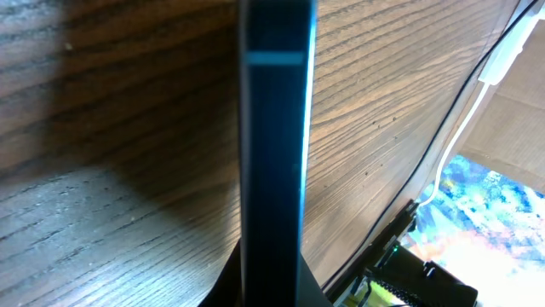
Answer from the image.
point (x=232, y=64) depth from viewpoint: 9 centimetres
depth reading for point (x=405, y=149): 33 centimetres
point (x=20, y=258) z-depth: 8 centimetres
